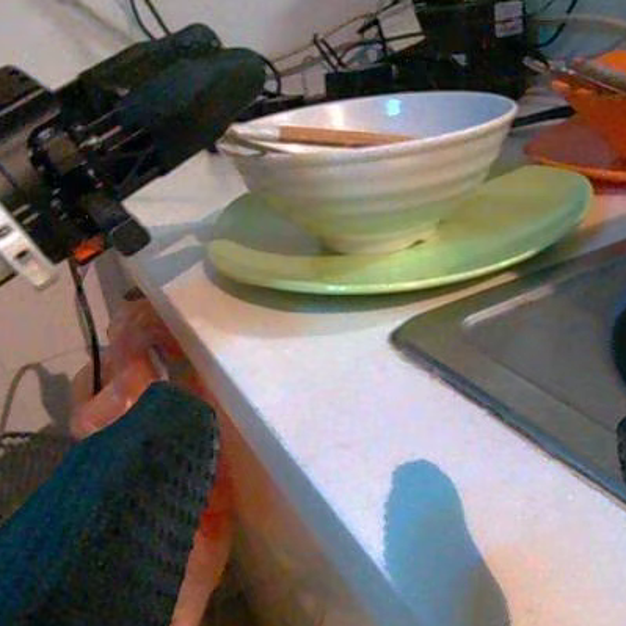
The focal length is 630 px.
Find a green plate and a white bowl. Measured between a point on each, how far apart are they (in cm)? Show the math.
Green plate: at (534, 204), depth ≈ 35.5 cm
White bowl: at (377, 200), depth ≈ 29.3 cm
Difference in the image plane ≈ 8.9 cm
Depth difference = 35.5 - 29.3 = 6.2 cm
Straight-line distance = √(difference in the image plane² + depth difference²) = √(8.9² + 6.2²) = 10.8 cm
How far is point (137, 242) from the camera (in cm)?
22.9
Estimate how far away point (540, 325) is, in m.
0.258
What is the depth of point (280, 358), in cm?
26.8
